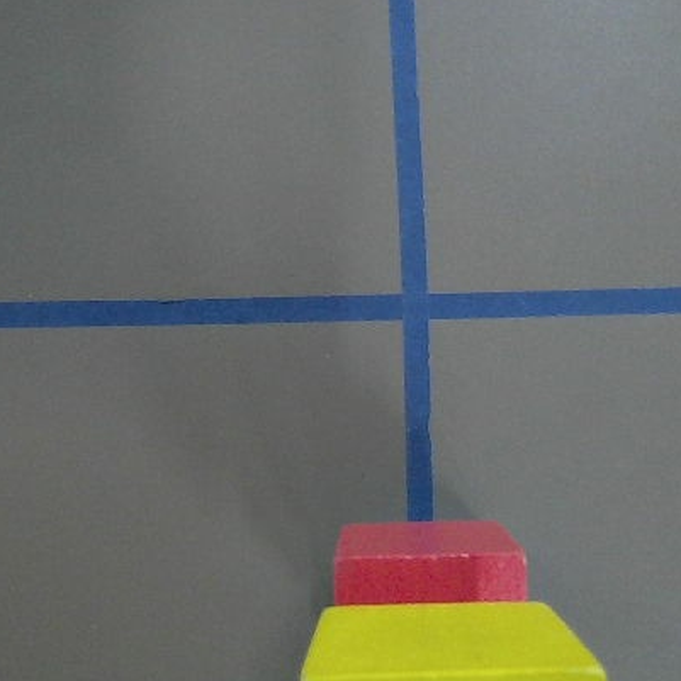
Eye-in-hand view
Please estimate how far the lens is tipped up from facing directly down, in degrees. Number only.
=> 4
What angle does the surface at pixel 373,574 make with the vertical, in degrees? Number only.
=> 82
